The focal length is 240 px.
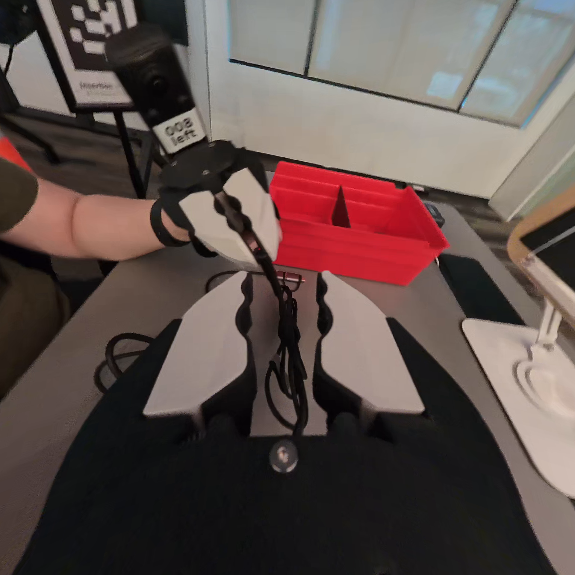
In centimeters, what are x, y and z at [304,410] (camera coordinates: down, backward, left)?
(10.2, -20.0, -1.4)

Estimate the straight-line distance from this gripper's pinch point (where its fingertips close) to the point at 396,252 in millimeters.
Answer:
294

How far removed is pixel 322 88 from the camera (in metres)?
2.272

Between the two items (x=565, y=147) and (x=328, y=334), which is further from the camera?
(x=565, y=147)

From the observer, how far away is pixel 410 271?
0.410 metres

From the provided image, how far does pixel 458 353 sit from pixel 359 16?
287.3 cm

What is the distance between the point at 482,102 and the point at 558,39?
1.895 feet

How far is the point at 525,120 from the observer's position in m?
2.435

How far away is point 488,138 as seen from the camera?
2501mm

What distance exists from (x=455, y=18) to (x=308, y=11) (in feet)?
3.988

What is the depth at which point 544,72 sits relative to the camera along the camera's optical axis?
7.174 ft

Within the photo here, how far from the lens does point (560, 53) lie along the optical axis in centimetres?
210.1

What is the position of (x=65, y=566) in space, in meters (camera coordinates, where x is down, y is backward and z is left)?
(0.043, -0.037, 0.034)

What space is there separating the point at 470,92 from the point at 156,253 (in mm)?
3280

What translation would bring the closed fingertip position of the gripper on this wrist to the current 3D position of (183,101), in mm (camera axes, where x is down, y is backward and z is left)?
(-140, -45, 80)

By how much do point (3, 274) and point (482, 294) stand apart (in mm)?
781

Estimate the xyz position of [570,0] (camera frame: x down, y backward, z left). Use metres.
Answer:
(-2.251, -1.894, -2.219)

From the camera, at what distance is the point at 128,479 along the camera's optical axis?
0.047 m

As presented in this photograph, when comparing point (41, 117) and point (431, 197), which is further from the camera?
point (431, 197)

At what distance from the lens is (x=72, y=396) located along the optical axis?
241 mm

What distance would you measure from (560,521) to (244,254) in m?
0.399

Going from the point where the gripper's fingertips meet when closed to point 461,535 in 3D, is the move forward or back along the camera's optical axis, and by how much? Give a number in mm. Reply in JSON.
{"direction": "back", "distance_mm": 105}

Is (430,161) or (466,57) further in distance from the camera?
(430,161)

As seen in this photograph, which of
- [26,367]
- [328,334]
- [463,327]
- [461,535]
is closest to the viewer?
[461,535]

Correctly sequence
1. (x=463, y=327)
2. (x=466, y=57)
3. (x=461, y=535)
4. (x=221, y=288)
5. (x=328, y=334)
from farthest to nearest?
(x=466, y=57)
(x=463, y=327)
(x=221, y=288)
(x=328, y=334)
(x=461, y=535)

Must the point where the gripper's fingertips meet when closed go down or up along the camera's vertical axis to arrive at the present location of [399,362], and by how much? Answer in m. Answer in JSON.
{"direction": "down", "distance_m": 0.030}

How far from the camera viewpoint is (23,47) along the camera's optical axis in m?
1.962
